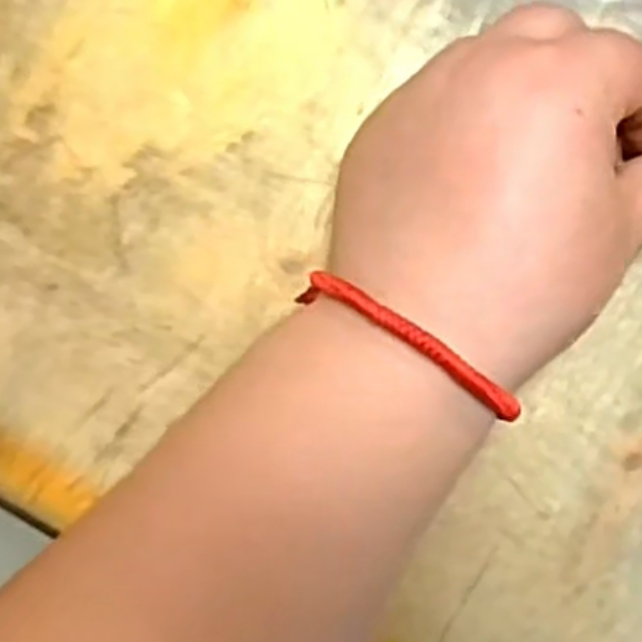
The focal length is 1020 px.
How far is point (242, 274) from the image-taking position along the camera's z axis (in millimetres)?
323

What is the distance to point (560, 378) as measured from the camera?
308mm

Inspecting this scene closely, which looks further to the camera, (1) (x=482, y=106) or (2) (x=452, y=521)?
(2) (x=452, y=521)

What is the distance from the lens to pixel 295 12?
32.4 cm

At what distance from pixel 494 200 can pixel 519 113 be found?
0.072 ft

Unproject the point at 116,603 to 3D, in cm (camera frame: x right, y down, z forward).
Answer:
(-4.8, 6.7, 24.6)

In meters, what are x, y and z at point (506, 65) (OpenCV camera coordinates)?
(0.046, -0.063, 0.248)

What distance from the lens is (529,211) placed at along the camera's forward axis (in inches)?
9.48

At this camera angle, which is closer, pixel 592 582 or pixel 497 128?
pixel 497 128

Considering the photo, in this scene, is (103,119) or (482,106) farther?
(103,119)

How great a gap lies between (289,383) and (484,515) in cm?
9.5

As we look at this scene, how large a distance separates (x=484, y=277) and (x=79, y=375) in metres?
0.144

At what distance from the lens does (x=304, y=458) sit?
0.244m

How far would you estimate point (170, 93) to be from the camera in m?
0.328

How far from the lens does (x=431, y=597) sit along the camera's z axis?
314 mm

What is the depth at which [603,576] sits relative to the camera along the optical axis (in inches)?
12.17

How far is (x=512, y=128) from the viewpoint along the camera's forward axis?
0.795 ft

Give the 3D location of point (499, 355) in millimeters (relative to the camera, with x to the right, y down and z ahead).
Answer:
(43, 8, 242)

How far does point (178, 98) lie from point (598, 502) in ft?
0.601

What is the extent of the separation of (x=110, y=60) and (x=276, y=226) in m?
0.074

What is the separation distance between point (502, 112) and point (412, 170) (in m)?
0.026
